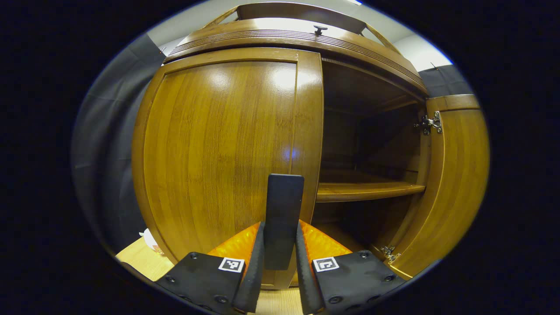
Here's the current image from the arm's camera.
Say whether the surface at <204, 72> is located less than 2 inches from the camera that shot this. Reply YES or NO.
NO
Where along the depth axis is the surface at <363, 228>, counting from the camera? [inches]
14.5
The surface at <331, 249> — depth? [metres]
0.077
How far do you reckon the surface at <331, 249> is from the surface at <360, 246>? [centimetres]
42.3
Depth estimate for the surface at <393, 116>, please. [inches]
11.6
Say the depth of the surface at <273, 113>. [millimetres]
138
